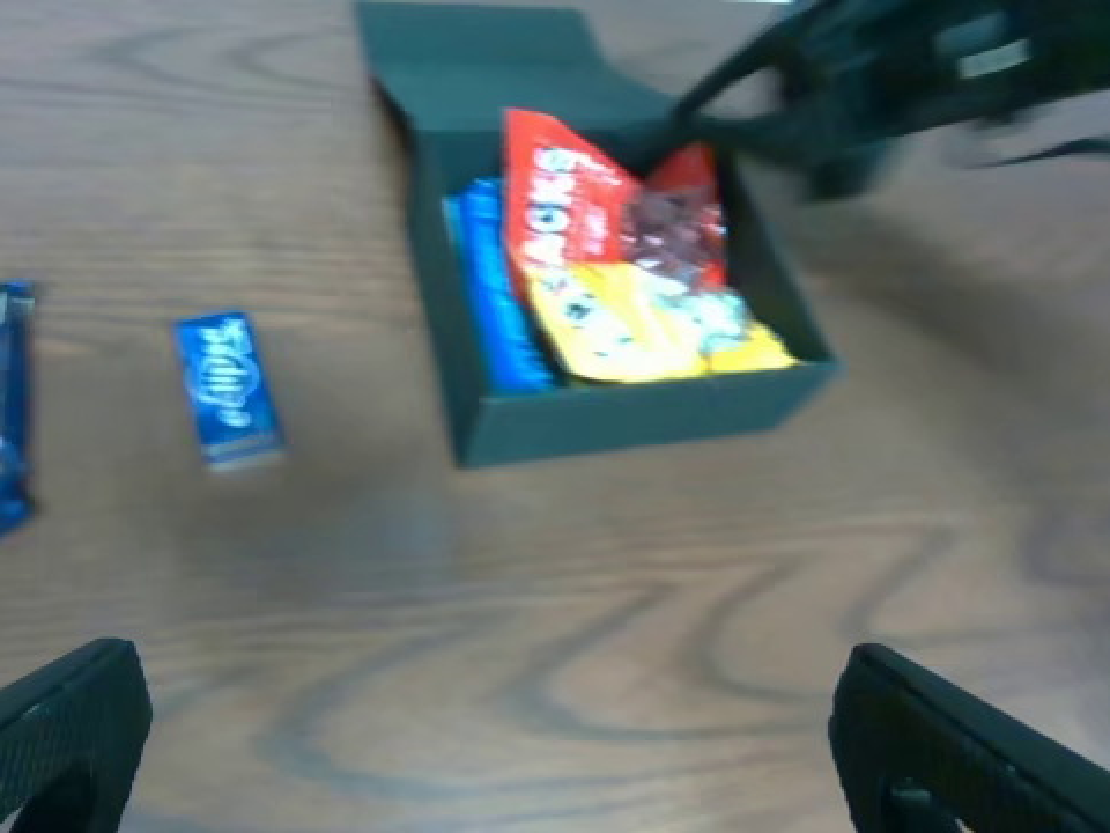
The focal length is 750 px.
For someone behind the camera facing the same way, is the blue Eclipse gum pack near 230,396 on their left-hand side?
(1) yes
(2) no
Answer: (1) yes
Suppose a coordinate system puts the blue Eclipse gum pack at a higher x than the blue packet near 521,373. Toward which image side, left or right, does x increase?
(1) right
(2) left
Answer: (2) left
